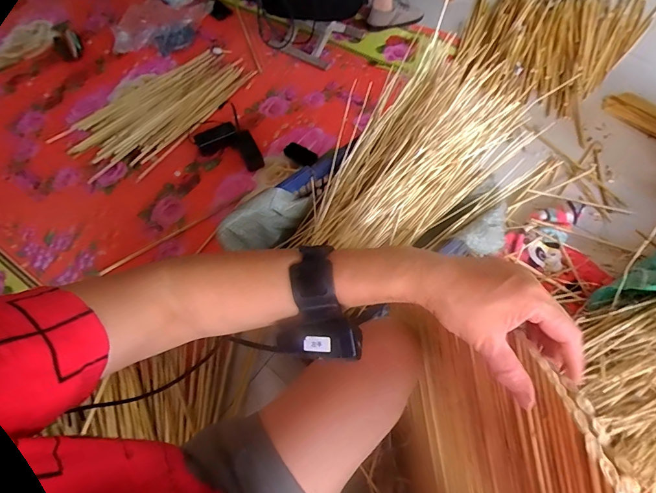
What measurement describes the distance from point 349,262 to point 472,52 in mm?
1315

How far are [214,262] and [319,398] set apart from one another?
22.7 centimetres

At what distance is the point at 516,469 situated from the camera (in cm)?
33.5

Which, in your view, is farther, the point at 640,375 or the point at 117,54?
the point at 117,54

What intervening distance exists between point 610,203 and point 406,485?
95.9 cm

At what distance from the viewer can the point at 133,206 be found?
3.664 feet

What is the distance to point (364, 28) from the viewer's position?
1495mm

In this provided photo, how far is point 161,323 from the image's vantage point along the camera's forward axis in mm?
303

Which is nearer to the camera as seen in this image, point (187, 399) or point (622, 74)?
point (187, 399)

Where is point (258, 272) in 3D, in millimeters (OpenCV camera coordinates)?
(-60, 23, 318)

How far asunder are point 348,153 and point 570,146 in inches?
30.87

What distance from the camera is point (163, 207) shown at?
1091mm

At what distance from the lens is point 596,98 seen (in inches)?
49.02

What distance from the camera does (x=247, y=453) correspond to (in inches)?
17.50

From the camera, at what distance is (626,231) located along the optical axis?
1.01 m

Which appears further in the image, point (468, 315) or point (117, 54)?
point (117, 54)

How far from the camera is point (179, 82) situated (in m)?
1.29

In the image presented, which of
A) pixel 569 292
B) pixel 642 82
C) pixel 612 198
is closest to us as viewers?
pixel 569 292

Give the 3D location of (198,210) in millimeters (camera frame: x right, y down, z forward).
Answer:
(-394, -109, 1119)

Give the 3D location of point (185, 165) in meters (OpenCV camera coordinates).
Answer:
(-0.453, -0.258, 1.170)

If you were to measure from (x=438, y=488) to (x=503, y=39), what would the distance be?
1.46 meters

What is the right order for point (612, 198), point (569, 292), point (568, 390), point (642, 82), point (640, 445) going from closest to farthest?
point (568, 390)
point (640, 445)
point (569, 292)
point (612, 198)
point (642, 82)

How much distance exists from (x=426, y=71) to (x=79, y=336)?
78.7 cm
